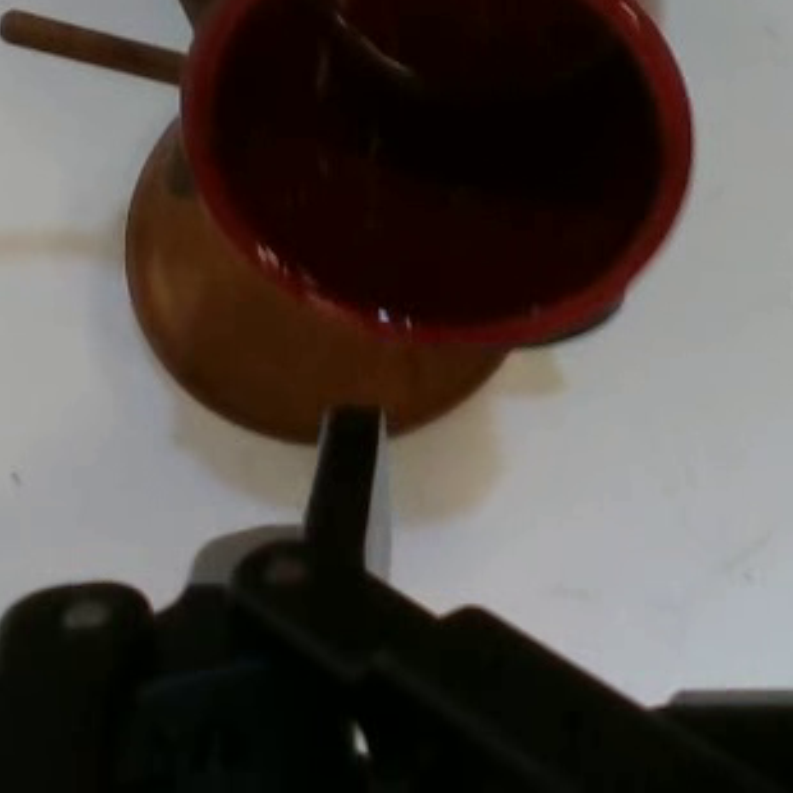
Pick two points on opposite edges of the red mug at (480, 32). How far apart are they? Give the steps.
Actual size ≈ 8.6 cm
Edges: (219, 1), (671, 55)
Apparent size = √((671 - 219)² + (55 - 1)²) = 455 px
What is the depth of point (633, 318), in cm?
53.2
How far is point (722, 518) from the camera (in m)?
0.504
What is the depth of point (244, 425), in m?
0.529
